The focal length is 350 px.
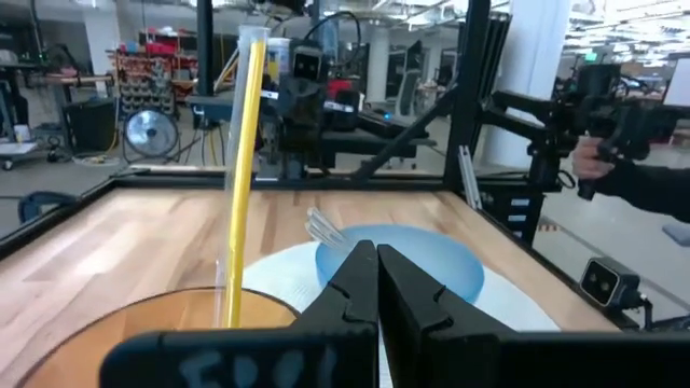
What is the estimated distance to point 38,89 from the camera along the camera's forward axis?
4.217m

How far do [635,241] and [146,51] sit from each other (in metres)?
4.822

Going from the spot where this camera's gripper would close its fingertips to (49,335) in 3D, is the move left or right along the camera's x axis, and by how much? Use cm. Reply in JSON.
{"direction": "left", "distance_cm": 29.7}

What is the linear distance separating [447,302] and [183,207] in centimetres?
65.3

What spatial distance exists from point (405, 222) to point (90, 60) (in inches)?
196.75

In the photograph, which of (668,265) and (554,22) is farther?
(554,22)

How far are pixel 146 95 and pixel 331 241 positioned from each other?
428.5 cm

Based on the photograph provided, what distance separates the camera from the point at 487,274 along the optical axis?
46.8cm

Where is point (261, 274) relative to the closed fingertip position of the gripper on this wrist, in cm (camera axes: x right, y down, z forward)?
(-12.0, 7.8, 33.5)

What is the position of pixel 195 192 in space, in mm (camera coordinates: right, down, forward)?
(-311, -12, 714)

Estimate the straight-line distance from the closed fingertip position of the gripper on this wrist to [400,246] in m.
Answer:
0.326

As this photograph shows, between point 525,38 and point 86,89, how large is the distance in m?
5.031

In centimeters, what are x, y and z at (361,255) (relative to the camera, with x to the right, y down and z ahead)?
(0.4, 1.6, 9.4)

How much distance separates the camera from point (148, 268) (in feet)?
1.466

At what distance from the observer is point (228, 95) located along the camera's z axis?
121.0 centimetres

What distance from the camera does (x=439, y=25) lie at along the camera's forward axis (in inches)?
147.38

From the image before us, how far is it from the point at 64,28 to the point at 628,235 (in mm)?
5995

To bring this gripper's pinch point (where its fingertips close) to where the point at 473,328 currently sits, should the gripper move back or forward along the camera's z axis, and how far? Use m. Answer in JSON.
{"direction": "back", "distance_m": 0.051}

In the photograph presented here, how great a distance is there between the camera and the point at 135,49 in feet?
12.296

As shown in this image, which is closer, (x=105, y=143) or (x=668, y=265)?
(x=668, y=265)

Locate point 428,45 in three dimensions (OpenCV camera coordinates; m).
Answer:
(0.884, -1.665, 3.803)

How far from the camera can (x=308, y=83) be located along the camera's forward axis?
56.4 centimetres

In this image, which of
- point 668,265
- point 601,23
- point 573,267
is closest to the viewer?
point 573,267

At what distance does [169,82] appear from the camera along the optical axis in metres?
3.778

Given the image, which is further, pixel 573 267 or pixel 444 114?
pixel 444 114

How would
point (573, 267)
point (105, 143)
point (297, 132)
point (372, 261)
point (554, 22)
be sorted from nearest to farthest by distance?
point (372, 261), point (573, 267), point (297, 132), point (554, 22), point (105, 143)

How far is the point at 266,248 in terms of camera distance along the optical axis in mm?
510
